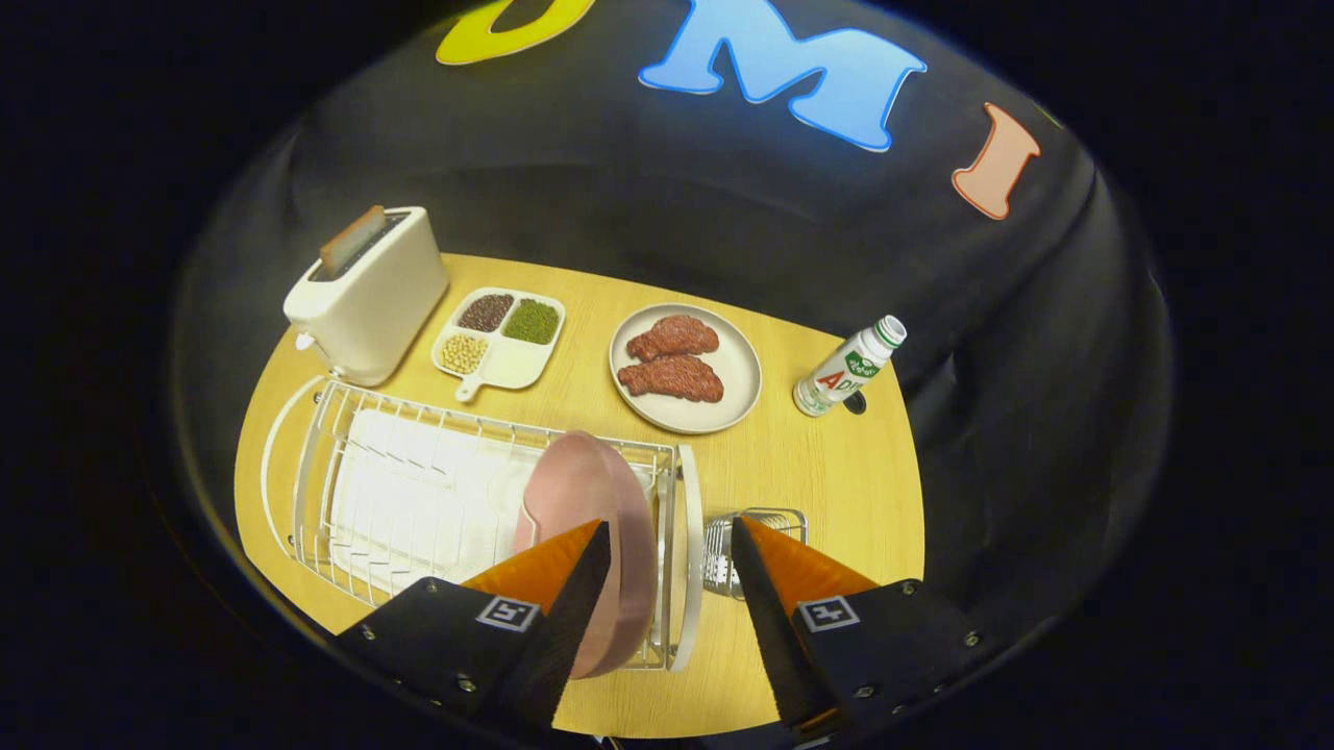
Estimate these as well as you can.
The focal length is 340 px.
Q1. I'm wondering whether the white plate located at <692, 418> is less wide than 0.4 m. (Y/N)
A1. Y.

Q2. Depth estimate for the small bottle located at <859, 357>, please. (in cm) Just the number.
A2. 33.9

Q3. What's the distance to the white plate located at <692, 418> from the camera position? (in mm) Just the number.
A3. 389

